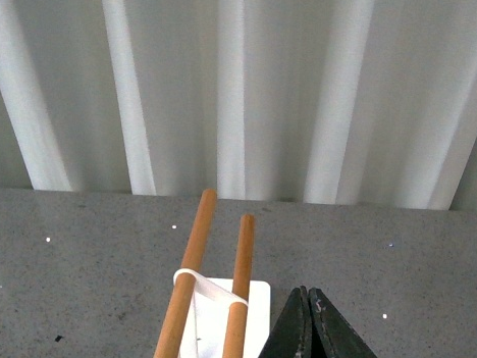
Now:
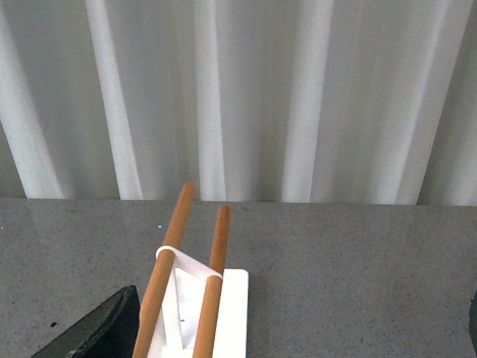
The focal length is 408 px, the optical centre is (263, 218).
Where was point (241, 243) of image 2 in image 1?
[261, 249]
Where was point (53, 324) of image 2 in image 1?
[58, 338]
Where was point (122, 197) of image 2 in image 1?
[134, 192]
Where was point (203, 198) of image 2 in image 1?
[220, 196]
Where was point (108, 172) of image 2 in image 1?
[120, 165]
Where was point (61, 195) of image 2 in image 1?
[70, 187]
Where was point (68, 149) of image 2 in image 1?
[78, 139]
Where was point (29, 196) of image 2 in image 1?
[35, 187]
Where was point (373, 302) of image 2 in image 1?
[406, 324]
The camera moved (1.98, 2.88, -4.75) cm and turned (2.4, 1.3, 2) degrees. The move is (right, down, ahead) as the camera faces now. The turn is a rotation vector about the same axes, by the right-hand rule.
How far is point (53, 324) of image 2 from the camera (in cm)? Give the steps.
Same point in image 1: (58, 338)
Lens distortion: small
Corrected for the turn = (58, 338) rotated by (-2.4, -1.3, -2) degrees = (48, 366)
Parallax in y = 366 - 324 = 42 px
Pixels from centre = 366 - 218 = 148 px
Depth = (focal length × move down - pixels from centre × move ahead) / parallax = (408 × 2.88 - 148 × (-4.75)) / 42 = (1175.04 - (-703)) / 42 = 1878.04 / 42 = 44.7 cm
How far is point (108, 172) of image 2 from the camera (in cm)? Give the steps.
Same point in image 1: (120, 165)
Lens distortion: small
Corrected for the turn = (120, 165) rotated by (-2.4, -1.3, -2) degrees = (109, 187)
Parallax in y = 187 - 172 = 15 px
Pixels from centre = 187 - 218 = -31 px
Depth = (focal length × move down - pixels from centre × move ahead) / parallax = (408 × 2.88 - (-31) × (-4.75)) / 15 = (1175.04 - 147.25) / 15 = 1027.79 / 15 = 68.5 cm
